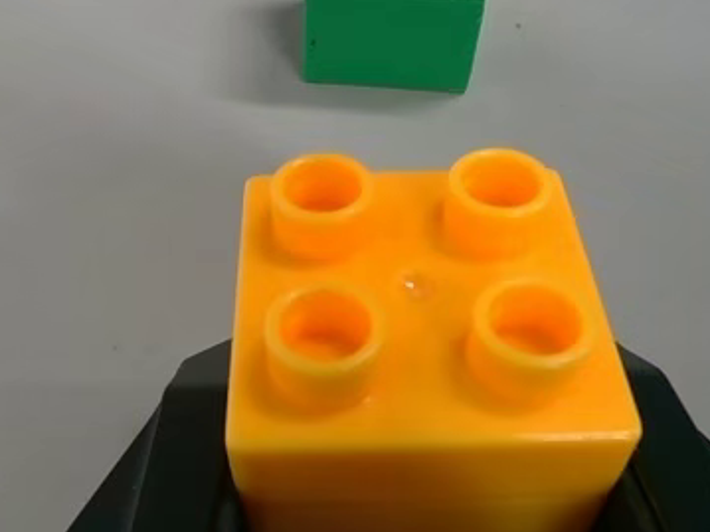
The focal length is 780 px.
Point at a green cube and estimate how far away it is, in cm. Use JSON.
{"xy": [364, 40], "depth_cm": 14.2}
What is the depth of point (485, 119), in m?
0.149
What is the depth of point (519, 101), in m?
0.153
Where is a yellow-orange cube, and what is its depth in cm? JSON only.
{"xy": [434, 420], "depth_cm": 6.3}
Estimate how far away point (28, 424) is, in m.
0.101
